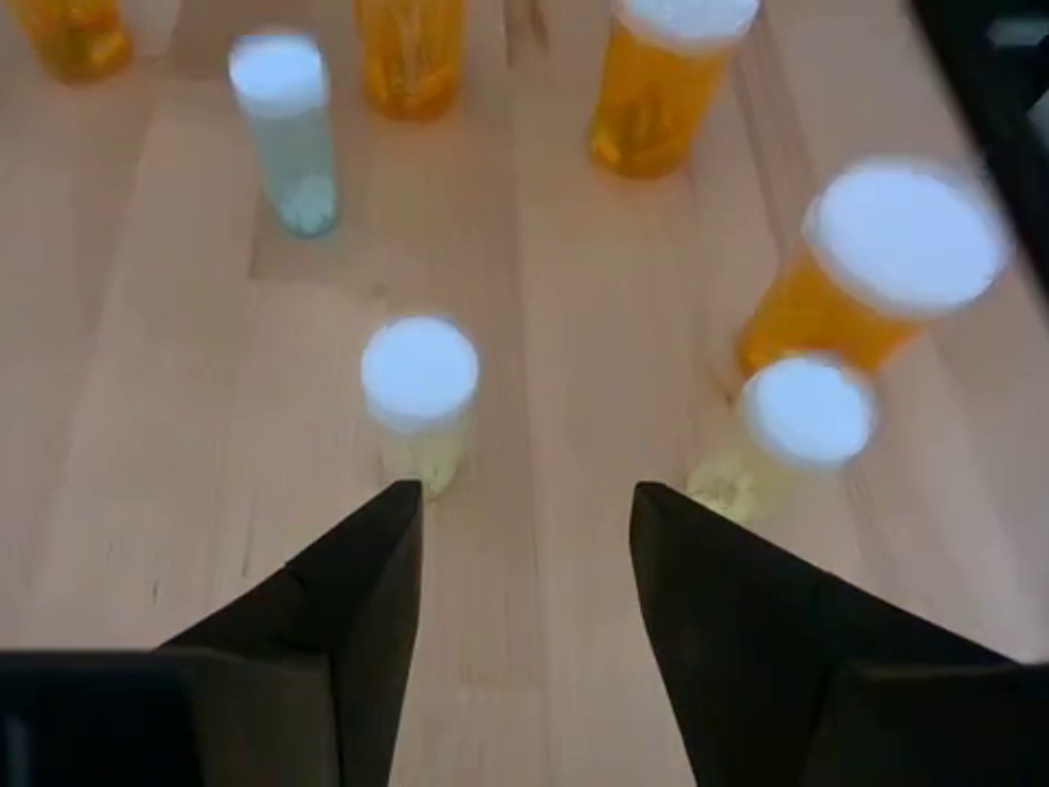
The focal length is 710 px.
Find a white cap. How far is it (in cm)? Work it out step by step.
Pixel: (420, 368)
Endpoints: (361, 374), (477, 374)
Span in the image = 477 − 361 = 116 px
Actual span ≈ 2.6 cm
Depth = focal length × actual span / span in the image = 710 × 2.6 / 116 = 15.9 cm
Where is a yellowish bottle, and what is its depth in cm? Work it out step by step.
Pixel: (803, 433)
Endpoints: (740, 414), (833, 472)
Span in the image = √((833 − 740)² + (472 − 414)²) = 110 px
Actual span ≈ 2.4 cm
Depth = focal length × actual span / span in the image = 710 × 2.4 / 110 = 15.5 cm
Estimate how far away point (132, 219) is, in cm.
25.1
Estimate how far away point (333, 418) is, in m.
0.219
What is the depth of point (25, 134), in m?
0.268
